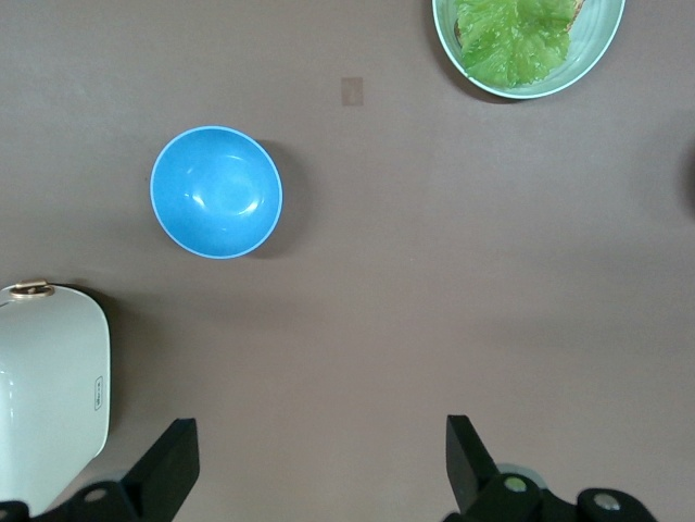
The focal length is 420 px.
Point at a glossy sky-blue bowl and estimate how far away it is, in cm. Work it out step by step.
Position in the image: (215, 185)
Endpoints: (216, 126), (216, 258)
Size in pixels = 258 - 126 = 132 px
Real size ≈ 13.5 cm
Distance = focal length * real size / size in pixels = 420 * 13.5 / 132 = 43.0 cm
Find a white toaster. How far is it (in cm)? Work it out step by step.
Position in the image: (54, 328)
Endpoints: (54, 285), (54, 498)
Size in pixels = 498 - 285 = 213 px
Real size ≈ 22.8 cm
Distance = focal length * real size / size in pixels = 420 * 22.8 / 213 = 45.0 cm
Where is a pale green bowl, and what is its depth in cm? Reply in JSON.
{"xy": [594, 27], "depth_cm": 43.6}
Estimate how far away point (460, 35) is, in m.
0.430
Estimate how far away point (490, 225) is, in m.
0.496
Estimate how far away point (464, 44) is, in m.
0.428
